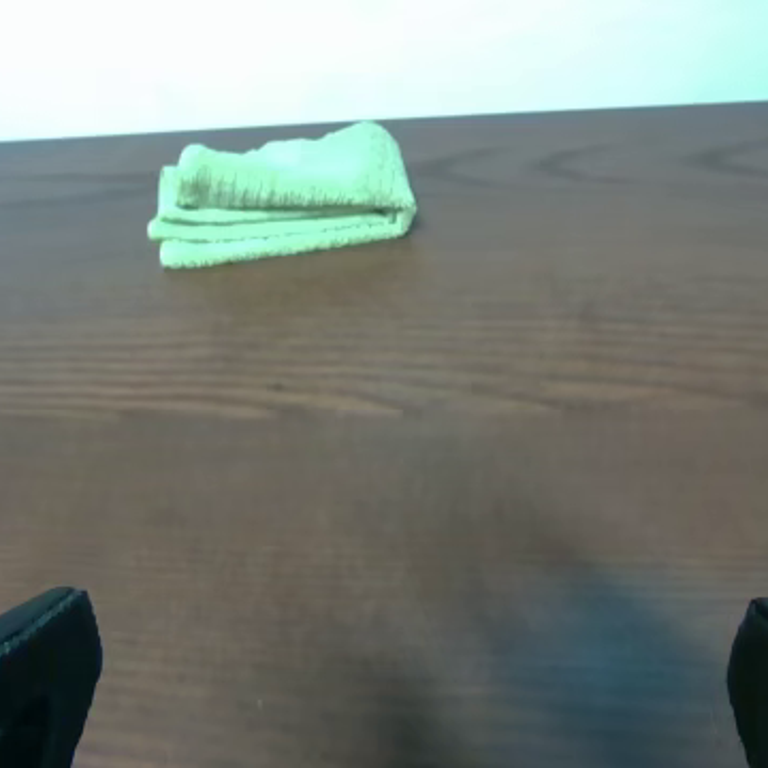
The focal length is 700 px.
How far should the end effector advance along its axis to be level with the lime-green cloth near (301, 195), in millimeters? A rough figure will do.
About 356 mm.
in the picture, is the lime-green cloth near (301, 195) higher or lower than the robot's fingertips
In the picture, the lime-green cloth near (301, 195) appears higher than the robot's fingertips.
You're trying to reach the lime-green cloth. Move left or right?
I'm going with left.
